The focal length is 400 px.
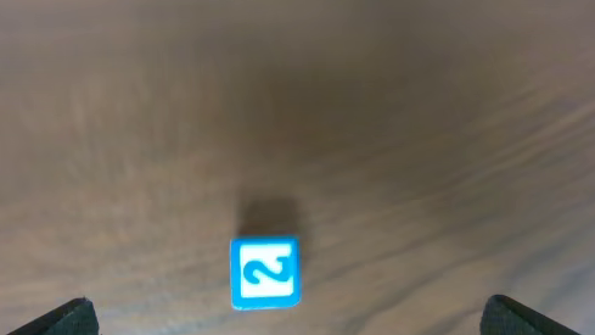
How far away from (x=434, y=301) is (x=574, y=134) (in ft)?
0.421

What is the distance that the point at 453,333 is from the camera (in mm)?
206

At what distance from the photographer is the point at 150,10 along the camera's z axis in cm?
21.9

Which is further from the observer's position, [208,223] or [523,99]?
[523,99]

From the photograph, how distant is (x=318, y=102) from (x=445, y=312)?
0.429ft

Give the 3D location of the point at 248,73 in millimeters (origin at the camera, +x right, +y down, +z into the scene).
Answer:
(-27, -51, 219)

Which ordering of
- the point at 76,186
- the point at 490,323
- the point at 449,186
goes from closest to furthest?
the point at 490,323 → the point at 76,186 → the point at 449,186

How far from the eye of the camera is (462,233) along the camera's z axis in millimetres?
216

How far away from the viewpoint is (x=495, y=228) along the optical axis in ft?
0.716

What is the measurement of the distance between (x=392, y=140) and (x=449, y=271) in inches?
3.00

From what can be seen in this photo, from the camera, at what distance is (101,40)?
0.213 m

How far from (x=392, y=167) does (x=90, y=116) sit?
164mm

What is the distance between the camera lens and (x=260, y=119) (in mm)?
215

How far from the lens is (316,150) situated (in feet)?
0.706

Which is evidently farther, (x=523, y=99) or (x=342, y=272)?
(x=523, y=99)

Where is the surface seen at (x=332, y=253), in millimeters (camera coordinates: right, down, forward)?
(18, 45, 206)

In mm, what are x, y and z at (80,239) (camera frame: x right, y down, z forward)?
(-109, 36, 193)

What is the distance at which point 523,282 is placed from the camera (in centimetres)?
21.5

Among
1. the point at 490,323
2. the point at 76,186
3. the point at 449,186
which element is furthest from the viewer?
the point at 449,186

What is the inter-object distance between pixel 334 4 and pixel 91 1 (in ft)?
0.445

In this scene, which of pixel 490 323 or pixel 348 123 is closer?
pixel 490 323

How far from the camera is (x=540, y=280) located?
8.49 inches

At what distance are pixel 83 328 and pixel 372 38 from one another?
0.203 meters
